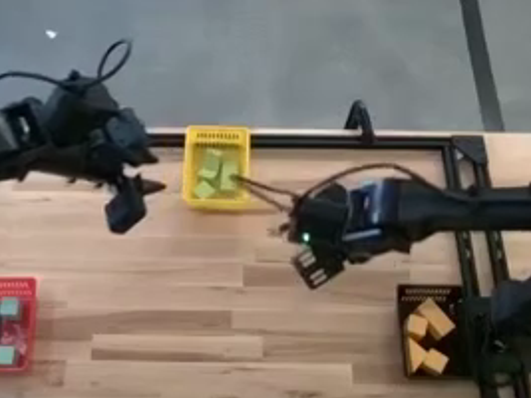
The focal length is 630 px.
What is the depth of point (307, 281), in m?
0.90
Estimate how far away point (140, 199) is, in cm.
82.1
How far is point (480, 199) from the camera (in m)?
0.70
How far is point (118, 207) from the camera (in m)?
0.82
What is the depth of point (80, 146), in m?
0.80
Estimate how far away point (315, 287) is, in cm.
90.2
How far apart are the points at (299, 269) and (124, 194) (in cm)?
27.3
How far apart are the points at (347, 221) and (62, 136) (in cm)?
36.0
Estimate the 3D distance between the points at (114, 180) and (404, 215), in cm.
37.3
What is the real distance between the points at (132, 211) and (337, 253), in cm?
30.4
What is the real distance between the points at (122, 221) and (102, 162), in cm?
8.1
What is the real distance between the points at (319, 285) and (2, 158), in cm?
46.1
